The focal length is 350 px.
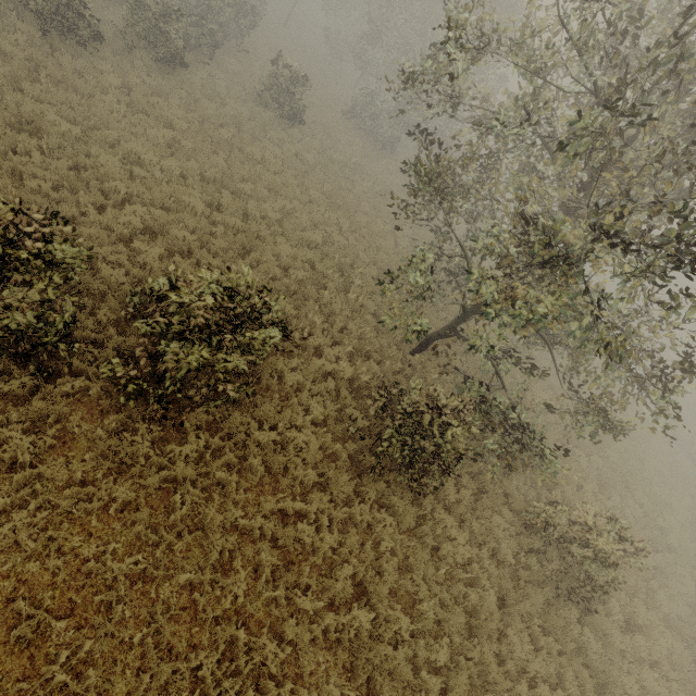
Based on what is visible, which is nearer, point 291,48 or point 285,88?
point 285,88

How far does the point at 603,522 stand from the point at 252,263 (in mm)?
12322

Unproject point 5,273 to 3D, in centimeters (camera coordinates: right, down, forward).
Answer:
(-498, -108, 507)

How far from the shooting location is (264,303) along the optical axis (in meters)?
5.73

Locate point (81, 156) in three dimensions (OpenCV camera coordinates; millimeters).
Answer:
(-7324, -5266, 9547)

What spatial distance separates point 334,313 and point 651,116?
28.4ft

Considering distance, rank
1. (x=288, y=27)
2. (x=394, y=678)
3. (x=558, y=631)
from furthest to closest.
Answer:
(x=288, y=27), (x=558, y=631), (x=394, y=678)

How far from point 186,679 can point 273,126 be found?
20871 millimetres

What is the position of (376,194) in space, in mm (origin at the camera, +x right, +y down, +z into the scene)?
(1747, -9327, 21094)

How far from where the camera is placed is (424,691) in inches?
255

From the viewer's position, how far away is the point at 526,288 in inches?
216

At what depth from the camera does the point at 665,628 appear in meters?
11.1

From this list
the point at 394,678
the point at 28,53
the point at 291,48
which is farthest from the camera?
the point at 291,48

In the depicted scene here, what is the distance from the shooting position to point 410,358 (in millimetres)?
12219

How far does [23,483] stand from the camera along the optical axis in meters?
5.27

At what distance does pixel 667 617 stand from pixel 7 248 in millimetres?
18778

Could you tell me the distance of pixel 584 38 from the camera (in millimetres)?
6086

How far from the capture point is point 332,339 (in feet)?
35.0

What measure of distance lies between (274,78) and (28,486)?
69.9 ft

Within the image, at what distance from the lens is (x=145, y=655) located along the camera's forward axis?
4898mm

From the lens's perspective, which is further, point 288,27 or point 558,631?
point 288,27
